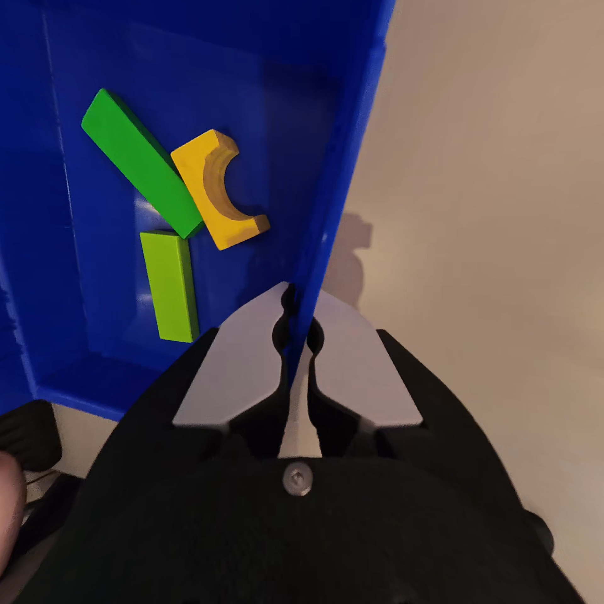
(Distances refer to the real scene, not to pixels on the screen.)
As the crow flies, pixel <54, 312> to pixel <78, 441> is 0.226 m.
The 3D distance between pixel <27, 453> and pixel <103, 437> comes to 0.101 m.
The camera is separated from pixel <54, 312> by 0.204 m.
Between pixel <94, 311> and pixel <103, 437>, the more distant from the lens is pixel <103, 437>.
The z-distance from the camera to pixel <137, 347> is 0.238 m.
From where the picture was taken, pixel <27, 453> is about 0.319 m away.
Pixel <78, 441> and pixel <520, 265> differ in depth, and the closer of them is pixel <520, 265>.
